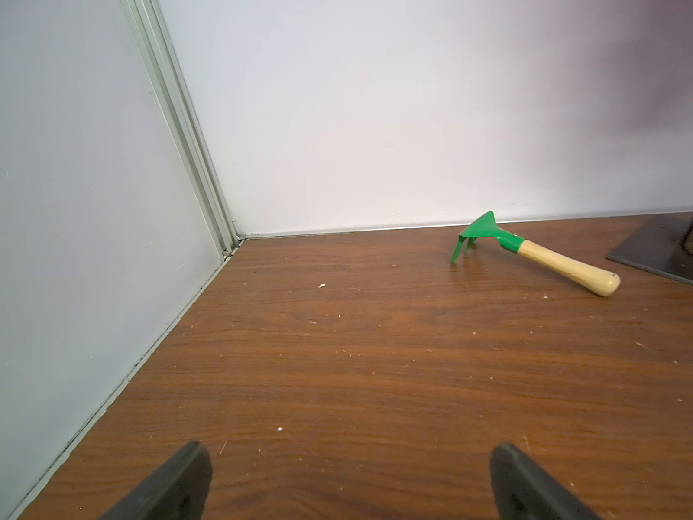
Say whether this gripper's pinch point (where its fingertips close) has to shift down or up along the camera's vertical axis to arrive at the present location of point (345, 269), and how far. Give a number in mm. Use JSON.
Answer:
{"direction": "up", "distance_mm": 42}

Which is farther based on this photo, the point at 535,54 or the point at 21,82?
the point at 535,54

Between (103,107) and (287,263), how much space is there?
0.269 meters

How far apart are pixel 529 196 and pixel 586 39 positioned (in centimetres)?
18.4

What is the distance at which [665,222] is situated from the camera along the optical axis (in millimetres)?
387

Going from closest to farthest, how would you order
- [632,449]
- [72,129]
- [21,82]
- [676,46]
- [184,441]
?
[632,449] < [184,441] < [21,82] < [72,129] < [676,46]

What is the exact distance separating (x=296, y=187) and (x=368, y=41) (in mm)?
224

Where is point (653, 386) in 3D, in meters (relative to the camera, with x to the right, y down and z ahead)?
(0.226, 0.087, 0.209)

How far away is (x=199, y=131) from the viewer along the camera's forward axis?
0.480 metres

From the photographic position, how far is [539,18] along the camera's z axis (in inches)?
14.55

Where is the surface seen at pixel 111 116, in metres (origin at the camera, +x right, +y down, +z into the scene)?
(-0.278, -0.158, 0.354)

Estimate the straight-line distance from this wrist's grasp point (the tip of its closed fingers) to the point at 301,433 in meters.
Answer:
0.138

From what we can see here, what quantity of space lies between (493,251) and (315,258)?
0.779 ft

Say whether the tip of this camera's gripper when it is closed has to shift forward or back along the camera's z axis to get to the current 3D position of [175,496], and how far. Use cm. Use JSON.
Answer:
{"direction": "back", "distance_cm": 2.3}

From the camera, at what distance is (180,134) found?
0.445 meters

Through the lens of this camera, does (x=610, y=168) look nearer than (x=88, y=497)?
No

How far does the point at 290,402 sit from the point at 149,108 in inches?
16.02

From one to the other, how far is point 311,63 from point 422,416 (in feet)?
1.442

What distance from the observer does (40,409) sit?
25.0cm

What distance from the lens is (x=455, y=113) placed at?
431 millimetres

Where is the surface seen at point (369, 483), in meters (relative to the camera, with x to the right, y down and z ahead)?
(0.015, 0.132, 0.176)

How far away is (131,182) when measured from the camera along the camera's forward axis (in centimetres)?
37.0

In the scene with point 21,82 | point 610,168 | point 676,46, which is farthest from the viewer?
point 610,168

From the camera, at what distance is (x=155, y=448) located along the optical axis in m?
0.214

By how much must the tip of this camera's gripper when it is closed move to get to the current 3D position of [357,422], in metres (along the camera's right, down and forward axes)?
(0.009, 0.058, 0.119)

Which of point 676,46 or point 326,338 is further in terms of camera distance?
point 676,46

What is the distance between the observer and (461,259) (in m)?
0.373
